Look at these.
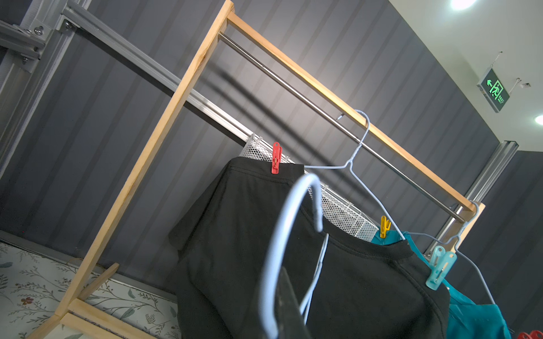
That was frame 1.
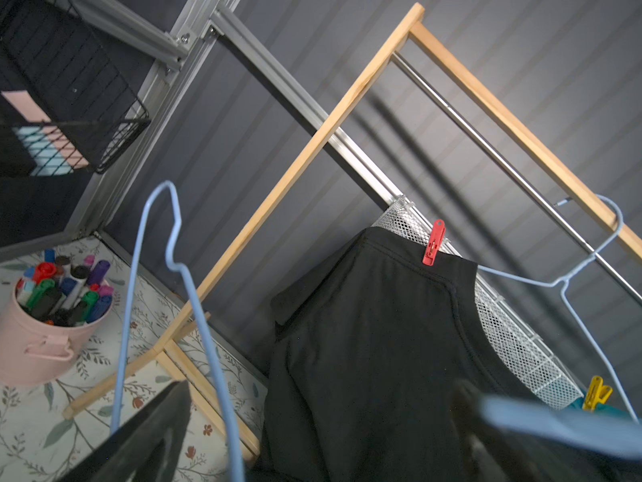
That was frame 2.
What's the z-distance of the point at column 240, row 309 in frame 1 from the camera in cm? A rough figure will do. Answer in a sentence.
That's 33 cm.
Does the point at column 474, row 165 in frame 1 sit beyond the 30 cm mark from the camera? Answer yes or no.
yes
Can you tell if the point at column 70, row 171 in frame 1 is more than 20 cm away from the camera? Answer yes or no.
yes
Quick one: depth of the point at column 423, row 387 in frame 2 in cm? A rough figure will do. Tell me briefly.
Roughly 31 cm.
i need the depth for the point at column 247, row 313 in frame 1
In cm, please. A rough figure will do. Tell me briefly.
Around 30 cm.
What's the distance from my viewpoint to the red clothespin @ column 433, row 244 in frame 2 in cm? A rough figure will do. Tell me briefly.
Looks like 34 cm.
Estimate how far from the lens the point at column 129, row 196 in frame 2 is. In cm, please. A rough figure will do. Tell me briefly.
Depth: 55 cm.
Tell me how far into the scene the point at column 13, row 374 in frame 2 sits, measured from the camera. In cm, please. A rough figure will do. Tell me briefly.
Roughly 30 cm from the viewpoint.
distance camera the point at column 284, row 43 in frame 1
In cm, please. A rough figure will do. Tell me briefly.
Roughly 46 cm from the viewpoint.
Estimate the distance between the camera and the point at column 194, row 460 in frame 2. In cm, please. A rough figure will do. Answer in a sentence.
It's 40 cm away.
